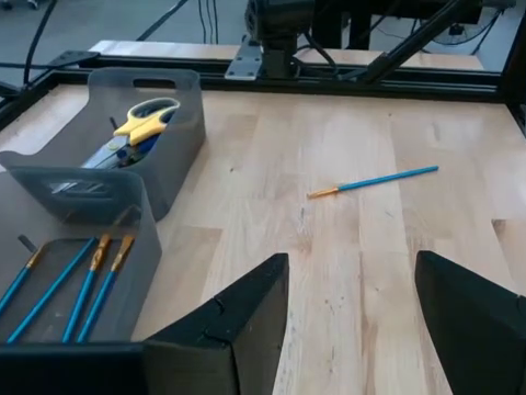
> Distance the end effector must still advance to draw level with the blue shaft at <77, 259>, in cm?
Close to 19.4 centimeters.
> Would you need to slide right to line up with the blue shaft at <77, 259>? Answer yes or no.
No
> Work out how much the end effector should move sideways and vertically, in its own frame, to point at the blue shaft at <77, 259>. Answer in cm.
Move 23.6 centimeters to the left and 10.8 centimeters down.
